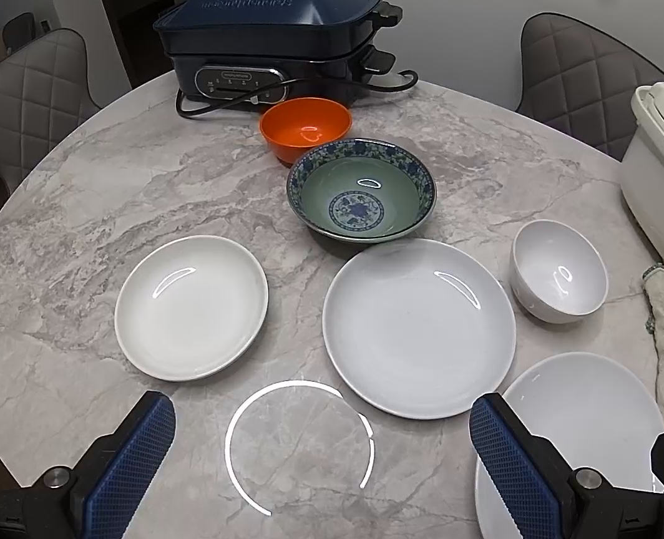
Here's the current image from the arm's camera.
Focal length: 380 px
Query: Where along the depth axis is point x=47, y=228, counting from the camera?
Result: 17.2 in
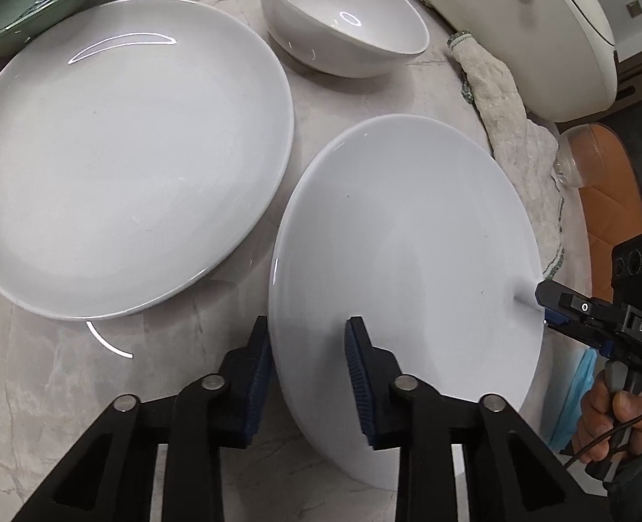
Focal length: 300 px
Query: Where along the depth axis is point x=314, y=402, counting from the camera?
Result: 4.0 in
